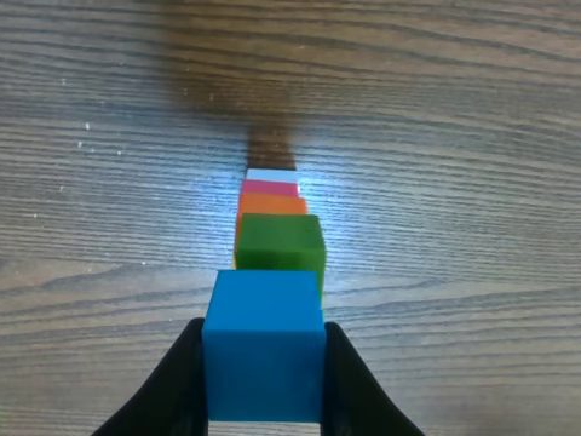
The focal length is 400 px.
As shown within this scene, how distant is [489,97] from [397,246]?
3.45 inches

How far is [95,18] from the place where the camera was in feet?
0.578

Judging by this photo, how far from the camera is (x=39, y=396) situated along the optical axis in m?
0.258

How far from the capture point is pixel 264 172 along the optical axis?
0.202m

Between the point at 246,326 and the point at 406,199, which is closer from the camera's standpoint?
the point at 246,326

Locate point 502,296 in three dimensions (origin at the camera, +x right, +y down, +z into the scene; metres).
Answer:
(0.126, 0.047, 0.243)

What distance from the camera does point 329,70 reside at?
190 mm

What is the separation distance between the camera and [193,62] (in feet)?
0.608

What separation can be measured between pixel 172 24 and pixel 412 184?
142 mm

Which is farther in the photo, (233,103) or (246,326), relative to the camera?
(233,103)

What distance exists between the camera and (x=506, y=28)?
0.188 meters

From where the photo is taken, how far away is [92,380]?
255 millimetres

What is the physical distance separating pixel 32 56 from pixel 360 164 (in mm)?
168

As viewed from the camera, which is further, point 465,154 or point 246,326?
point 465,154

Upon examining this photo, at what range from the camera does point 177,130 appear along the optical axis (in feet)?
0.646

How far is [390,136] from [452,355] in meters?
0.149

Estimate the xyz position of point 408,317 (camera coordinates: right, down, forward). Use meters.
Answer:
(0.072, 0.061, 0.246)

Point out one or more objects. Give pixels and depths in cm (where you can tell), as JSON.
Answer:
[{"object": "green cube", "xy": [281, 246], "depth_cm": 11.4}, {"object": "blue cube", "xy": [265, 345], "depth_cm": 8.2}, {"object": "pale cube", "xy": [269, 178]}]
